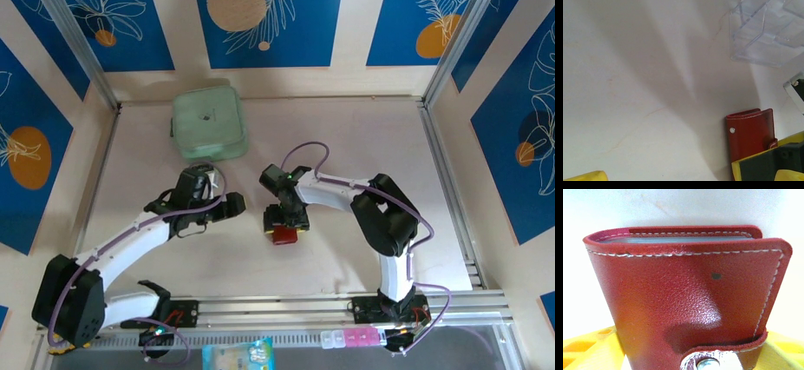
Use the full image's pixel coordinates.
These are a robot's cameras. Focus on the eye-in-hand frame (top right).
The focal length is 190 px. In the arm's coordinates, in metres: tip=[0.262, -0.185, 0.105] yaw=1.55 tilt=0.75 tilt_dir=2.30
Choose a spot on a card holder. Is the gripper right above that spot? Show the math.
Card holder: at (748, 132)
Spot straight below the gripper: (636, 153)
Error right in the picture ~ 0.122 m
Error up in the picture ~ 0.014 m
Picture right, in the arm's axes = (cos(yaw), sin(yaw)) = (cos(1.55), sin(1.55)) = (0.021, 1.000)
Picture up, in the arm's axes = (-sin(yaw), cos(yaw)) = (-1.000, 0.021)
Move = error right * picture right + error up * picture up = 0.122 * (0.021, 1.000) + 0.014 * (-1.000, 0.021) = (-0.011, 0.122) m
Target = tip + move = (0.262, -0.185) + (-0.011, 0.122) = (0.251, -0.063) m
Length of the move = sqrt((-0.011)**2 + 0.122**2) = 0.122 m
Lined up (within 0.02 m)? 0.122 >= 0.02, so no
